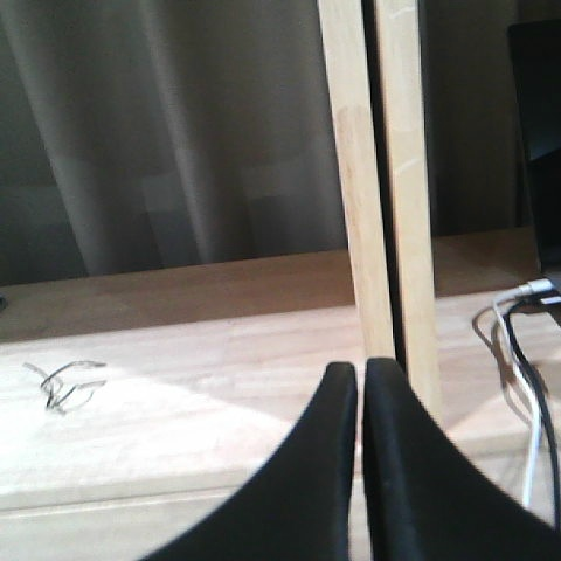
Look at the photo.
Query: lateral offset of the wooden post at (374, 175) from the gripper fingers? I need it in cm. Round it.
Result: 1 cm to the right
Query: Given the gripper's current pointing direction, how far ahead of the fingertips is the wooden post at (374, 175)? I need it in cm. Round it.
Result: About 17 cm
